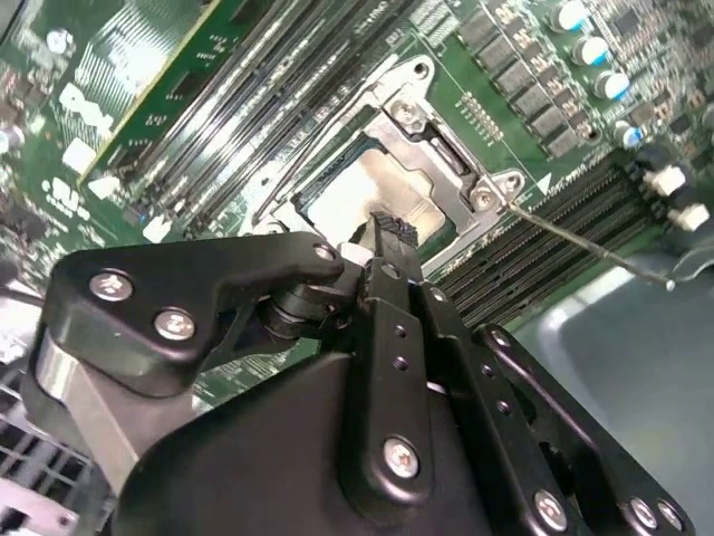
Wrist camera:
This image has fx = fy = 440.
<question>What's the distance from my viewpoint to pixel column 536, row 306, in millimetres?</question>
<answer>202 millimetres</answer>
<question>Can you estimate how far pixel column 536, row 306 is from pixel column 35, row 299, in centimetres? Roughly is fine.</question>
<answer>23 centimetres</answer>
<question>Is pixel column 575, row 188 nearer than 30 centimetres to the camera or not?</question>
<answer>Yes</answer>
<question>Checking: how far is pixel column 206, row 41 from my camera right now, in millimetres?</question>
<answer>127 millimetres</answer>
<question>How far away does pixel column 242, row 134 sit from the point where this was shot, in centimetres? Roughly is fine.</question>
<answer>16 centimetres</answer>
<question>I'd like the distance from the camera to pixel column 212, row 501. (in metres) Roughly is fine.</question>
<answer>0.05 metres</answer>
